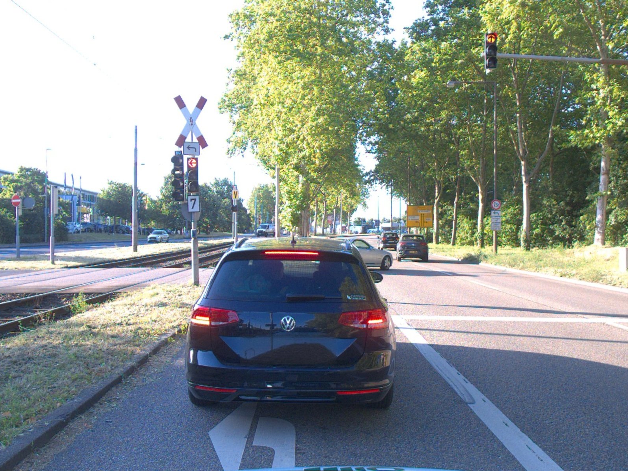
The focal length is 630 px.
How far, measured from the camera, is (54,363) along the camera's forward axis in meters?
6.26

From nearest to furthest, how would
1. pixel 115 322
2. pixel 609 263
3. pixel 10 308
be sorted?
pixel 115 322
pixel 10 308
pixel 609 263

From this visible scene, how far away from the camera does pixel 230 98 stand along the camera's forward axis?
5808 centimetres

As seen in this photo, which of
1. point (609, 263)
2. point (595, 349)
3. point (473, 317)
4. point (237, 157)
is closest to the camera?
point (595, 349)

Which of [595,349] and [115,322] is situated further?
[115,322]

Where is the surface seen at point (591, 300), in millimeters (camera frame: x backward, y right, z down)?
(-15315, 6731, 1489)

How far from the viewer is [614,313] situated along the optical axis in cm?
1265

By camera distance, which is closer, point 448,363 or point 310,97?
point 448,363

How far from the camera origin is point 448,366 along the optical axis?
24.2 ft

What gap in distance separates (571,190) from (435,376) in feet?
154

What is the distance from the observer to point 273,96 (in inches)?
1451

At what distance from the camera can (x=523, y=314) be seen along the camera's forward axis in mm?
12337

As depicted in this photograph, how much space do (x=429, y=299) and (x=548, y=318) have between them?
11.5ft

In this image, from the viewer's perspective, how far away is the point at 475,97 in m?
54.9

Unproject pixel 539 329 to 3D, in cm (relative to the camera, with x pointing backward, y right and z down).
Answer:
(-1029, 367, 146)

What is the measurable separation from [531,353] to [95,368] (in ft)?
17.6

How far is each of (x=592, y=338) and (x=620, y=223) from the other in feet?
119

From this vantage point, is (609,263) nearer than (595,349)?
No

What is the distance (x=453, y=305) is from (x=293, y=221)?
1086 inches

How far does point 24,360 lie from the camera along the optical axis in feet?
22.5

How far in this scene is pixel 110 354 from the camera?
23.7 ft

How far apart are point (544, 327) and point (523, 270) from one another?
17.7 metres

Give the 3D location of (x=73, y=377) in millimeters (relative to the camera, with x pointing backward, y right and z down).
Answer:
(-6067, -2290, 1286)
